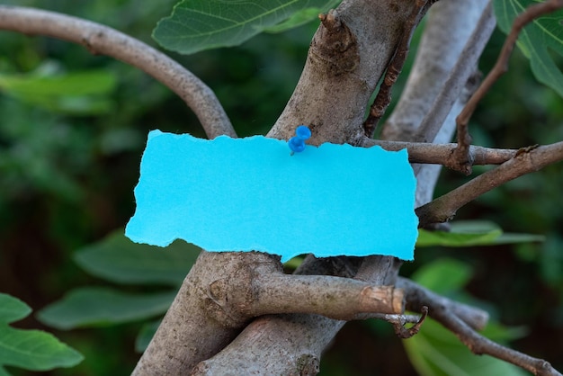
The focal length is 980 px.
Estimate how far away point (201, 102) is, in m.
0.54
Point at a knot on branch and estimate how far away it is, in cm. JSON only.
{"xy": [335, 46], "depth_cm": 46.2}
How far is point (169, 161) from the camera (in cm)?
48.1
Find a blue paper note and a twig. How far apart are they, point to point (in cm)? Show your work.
Blue paper note: at (274, 198), depth ≈ 47.5 cm
Twig: at (442, 152), depth ≈ 46.6 cm
Difference in the image plane ≈ 8.3 cm
Depth difference = 47.5 - 46.6 = 0.9 cm
Straight-line distance = sqrt(difference in the image plane^2 + depth difference^2) = sqrt(8.3^2 + 0.9^2) = 8.3 cm
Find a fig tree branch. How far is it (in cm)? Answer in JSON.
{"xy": [316, 296], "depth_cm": 43.8}
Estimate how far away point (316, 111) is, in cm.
48.1
